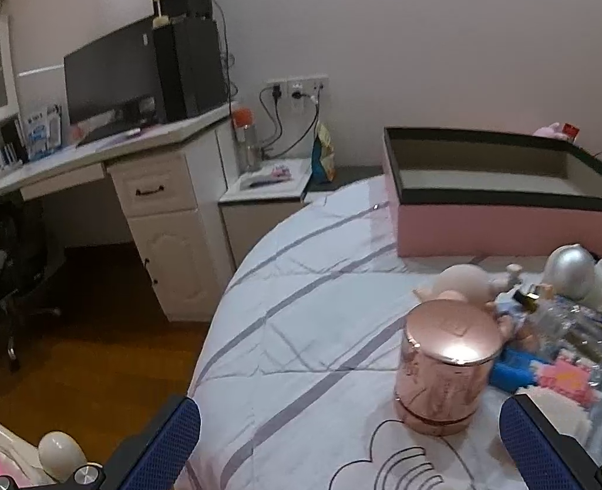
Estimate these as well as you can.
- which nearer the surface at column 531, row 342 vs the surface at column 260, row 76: The surface at column 531, row 342.
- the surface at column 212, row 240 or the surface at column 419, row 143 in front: The surface at column 419, row 143.
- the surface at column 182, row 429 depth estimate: 9cm.
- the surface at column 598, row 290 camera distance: 18cm.
